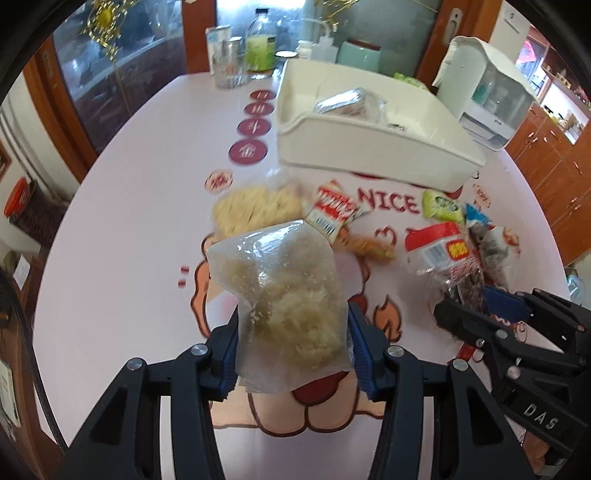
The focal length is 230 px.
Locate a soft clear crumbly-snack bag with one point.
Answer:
(281, 295)

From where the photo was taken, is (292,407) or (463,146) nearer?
(292,407)

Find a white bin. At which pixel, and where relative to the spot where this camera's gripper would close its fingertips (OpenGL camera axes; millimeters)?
(369, 155), offset (95, 153, -126)

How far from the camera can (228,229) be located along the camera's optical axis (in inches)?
8.02

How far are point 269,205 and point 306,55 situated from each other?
471 millimetres

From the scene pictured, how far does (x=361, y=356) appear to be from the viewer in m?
0.083

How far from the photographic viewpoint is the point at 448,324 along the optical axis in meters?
0.103

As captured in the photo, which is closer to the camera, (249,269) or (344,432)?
(249,269)

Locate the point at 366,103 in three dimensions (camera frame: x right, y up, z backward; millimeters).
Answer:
(86, 174, -219)

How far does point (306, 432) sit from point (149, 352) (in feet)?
0.528

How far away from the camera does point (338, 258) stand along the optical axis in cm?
23.0

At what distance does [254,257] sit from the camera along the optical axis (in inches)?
4.09

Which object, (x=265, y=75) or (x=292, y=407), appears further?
(x=265, y=75)

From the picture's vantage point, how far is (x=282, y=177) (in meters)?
0.275

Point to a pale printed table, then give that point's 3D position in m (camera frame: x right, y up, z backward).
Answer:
[122, 207], at (-0.230, 0.058, -0.238)

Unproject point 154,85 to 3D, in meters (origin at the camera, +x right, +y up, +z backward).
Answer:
(-0.505, 0.598, -0.538)

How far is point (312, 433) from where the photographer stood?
151mm

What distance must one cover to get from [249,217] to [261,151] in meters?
0.140

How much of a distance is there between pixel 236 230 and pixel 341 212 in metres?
0.109

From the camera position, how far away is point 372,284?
0.220 meters
